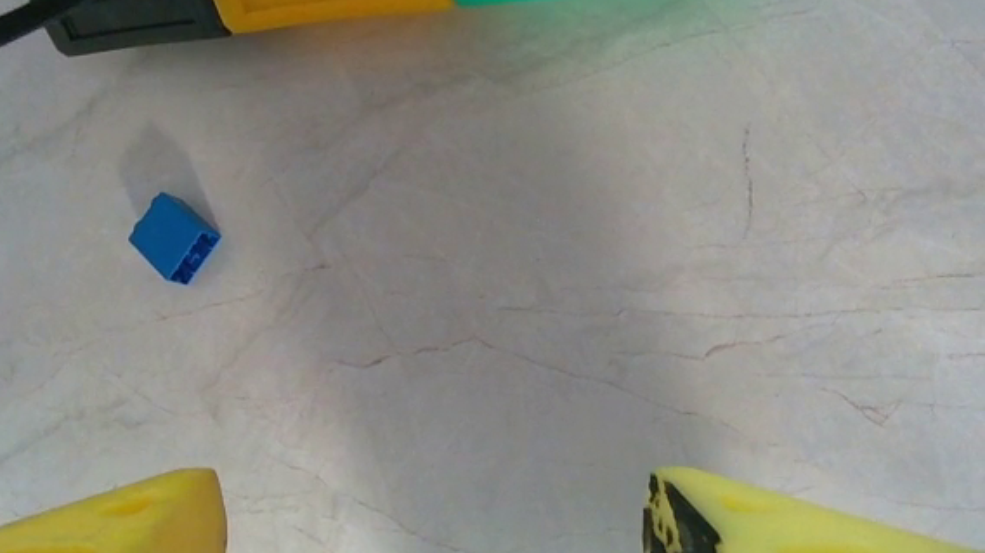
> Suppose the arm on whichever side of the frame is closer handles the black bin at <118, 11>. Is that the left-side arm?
Yes.
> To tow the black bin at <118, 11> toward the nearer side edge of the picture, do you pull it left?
Yes.
